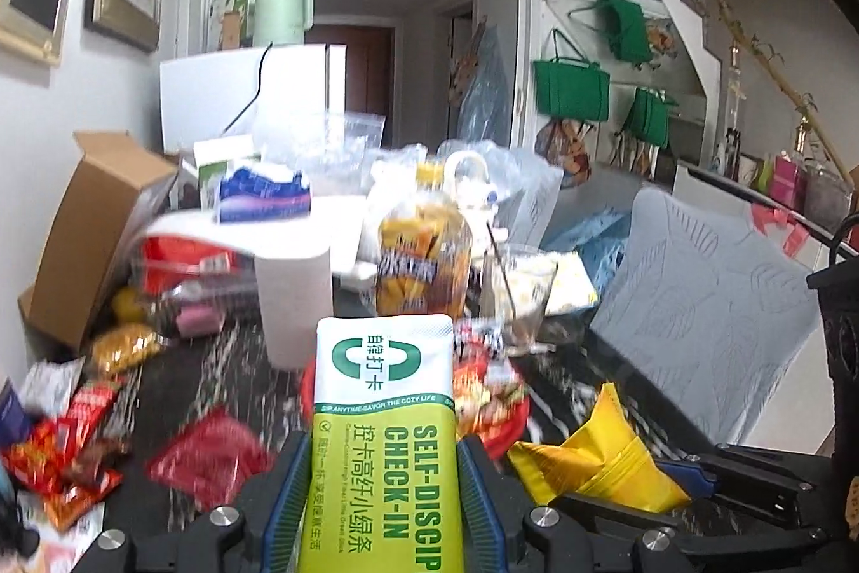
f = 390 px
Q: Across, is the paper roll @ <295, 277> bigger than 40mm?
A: Yes
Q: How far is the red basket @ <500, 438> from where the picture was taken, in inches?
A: 10.0
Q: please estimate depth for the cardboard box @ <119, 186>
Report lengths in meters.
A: 0.332
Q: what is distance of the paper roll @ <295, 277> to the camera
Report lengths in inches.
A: 13.9
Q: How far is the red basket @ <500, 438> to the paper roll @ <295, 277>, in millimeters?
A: 227
